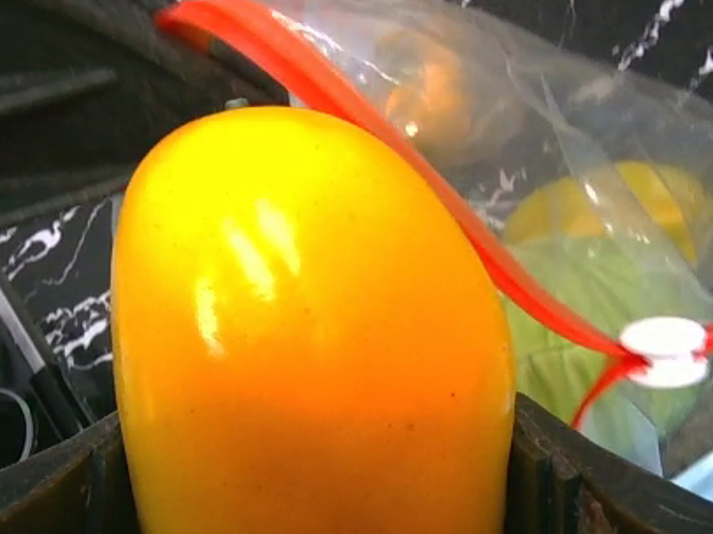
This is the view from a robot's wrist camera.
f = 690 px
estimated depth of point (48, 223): 0.499 m.
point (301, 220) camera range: 0.092 m.
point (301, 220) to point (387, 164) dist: 0.018 m.
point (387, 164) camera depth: 0.102 m.
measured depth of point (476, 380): 0.101 m.
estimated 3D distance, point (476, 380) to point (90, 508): 0.057 m.
